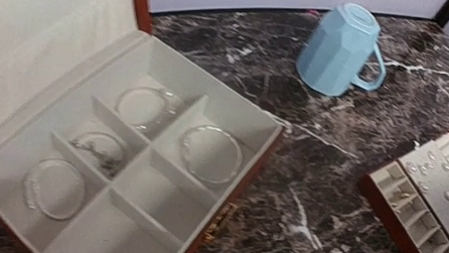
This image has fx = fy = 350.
> Turn the photo upside down with a half-turn. Is the pale blue mug then to the right or left of the jewelry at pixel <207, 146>?
left
> From the viewpoint of someone looking back toward the camera, is the pale blue mug right of the jewelry?
no
> If only the left half of the picture were kept, would the part of the box at pixel <110, 151> be cropped out?
no
